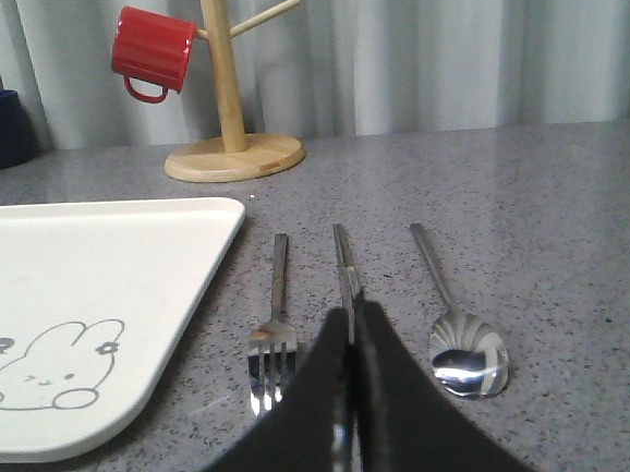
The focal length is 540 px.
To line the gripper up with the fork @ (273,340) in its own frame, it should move 3.9 centimetres left and 8.4 centimetres down.
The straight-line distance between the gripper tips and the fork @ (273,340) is 15.1 centimetres.
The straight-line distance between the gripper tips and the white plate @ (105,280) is 28.6 centimetres.
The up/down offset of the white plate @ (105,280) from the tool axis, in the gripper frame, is 10.3 centimetres down.
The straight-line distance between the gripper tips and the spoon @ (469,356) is 15.2 centimetres.
